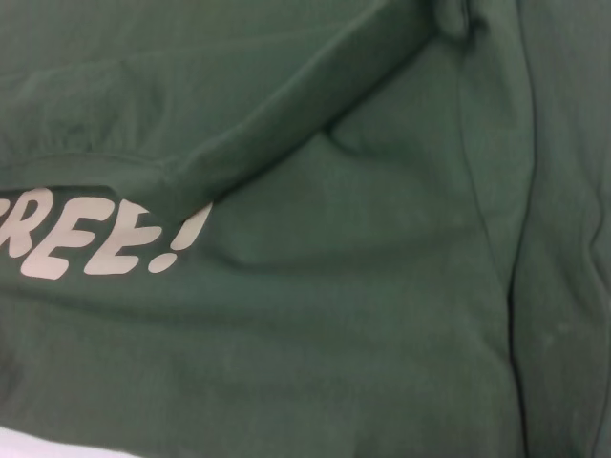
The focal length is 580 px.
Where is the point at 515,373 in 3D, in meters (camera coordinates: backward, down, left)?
(-0.202, 0.050, -0.071)

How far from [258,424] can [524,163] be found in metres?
0.15

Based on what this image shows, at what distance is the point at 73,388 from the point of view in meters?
0.27

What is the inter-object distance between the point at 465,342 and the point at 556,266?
4.3 centimetres

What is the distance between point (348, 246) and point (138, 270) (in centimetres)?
10.9

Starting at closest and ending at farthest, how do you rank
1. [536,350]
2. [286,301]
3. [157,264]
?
[536,350]
[286,301]
[157,264]

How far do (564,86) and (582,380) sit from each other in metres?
0.12

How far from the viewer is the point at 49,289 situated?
301mm

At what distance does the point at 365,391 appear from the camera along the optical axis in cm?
21.6

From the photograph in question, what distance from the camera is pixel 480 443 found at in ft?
0.64

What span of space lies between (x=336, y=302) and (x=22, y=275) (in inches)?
7.23

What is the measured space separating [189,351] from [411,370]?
9.9cm

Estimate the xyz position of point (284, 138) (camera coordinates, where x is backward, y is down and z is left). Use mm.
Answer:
(-262, -42, 12)

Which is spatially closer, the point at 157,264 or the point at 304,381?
the point at 304,381

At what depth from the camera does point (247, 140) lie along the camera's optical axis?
25.7cm

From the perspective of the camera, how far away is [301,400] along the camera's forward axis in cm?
22.5

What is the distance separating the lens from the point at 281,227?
259mm

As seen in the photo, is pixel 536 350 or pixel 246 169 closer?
pixel 536 350

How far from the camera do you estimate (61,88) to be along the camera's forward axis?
1.197 ft

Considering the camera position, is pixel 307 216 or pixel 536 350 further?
pixel 307 216

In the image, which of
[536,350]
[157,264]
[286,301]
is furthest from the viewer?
[157,264]

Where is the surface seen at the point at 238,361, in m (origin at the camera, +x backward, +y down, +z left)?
(-0.242, 0.055, 0.030)

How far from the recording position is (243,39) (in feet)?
1.04
